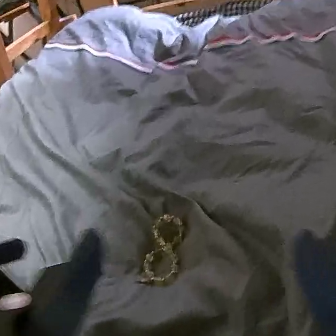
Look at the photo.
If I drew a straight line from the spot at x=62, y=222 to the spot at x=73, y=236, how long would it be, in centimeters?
Best guess: 2.4 centimeters.
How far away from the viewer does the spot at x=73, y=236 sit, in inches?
The spot at x=73, y=236 sits about 12.8 inches away.
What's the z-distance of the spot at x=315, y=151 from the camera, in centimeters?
The depth is 29.6 centimeters.
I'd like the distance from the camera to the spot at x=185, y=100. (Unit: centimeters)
Looks like 43.9 centimeters.
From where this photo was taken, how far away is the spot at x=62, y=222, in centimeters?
34.0 centimeters from the camera.
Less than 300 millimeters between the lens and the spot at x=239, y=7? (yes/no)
no
